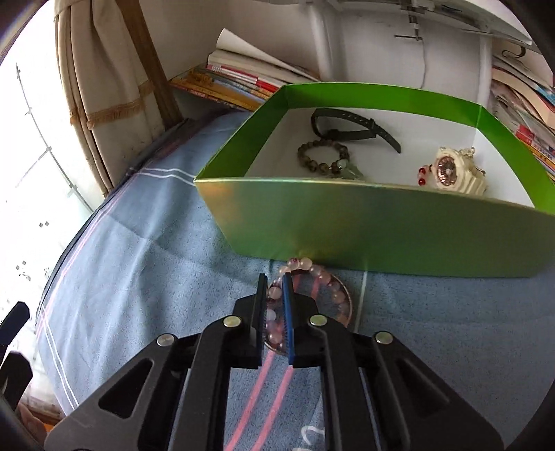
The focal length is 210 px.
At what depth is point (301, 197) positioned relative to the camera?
0.320 feet

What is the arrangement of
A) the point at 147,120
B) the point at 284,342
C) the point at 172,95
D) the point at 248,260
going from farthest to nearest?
the point at 172,95
the point at 147,120
the point at 248,260
the point at 284,342

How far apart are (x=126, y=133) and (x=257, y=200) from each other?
0.350m

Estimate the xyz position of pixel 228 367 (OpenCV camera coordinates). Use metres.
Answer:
(-0.016, 0.049, 0.061)

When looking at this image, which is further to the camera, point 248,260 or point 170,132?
point 170,132

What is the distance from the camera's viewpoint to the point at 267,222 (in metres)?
0.121

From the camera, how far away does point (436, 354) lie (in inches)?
3.24

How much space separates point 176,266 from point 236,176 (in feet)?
0.302

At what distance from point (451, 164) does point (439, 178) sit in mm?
20

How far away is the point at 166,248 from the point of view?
18.2 centimetres

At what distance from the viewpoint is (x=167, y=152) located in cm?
34.7

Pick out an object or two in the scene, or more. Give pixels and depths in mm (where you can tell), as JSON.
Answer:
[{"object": "black strap", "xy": [346, 126], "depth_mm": 230}, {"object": "dark bead bracelet", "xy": [322, 156]}, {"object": "green box", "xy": [364, 222], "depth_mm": 98}, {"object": "cream watch", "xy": [451, 172], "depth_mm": 138}, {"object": "pink bead bracelet", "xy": [322, 277]}]

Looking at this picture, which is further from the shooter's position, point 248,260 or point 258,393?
point 248,260

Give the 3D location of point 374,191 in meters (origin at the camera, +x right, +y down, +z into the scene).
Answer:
(0.042, -0.014, 0.081)

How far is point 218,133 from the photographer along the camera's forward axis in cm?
33.8

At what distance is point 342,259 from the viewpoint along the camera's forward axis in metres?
0.128

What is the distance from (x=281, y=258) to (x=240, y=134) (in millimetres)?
97

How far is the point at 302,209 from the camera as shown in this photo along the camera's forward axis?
0.340 ft
